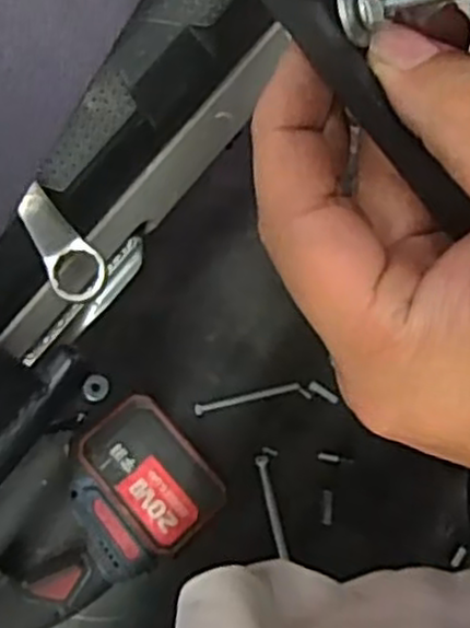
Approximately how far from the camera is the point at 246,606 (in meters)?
0.233

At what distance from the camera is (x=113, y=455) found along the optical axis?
2.001 ft

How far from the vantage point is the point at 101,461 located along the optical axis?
60.9 cm

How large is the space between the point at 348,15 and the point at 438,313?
75 millimetres

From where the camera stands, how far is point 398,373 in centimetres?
18.0

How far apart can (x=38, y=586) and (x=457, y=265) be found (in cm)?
51.8

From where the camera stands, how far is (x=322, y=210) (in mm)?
188

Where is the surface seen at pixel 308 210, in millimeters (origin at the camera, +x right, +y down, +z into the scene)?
(17, -25, 188)

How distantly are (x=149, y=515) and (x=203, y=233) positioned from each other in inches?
10.44

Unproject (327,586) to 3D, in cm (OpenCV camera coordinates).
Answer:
(3.3, 10.1, 31.8)

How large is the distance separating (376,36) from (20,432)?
24.9 cm

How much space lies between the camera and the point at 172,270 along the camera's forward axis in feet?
2.386

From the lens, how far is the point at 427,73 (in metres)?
0.188

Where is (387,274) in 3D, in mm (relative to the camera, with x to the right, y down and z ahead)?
(33, -10, 184)

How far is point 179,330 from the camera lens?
2.354 feet

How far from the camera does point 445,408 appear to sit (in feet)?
0.587
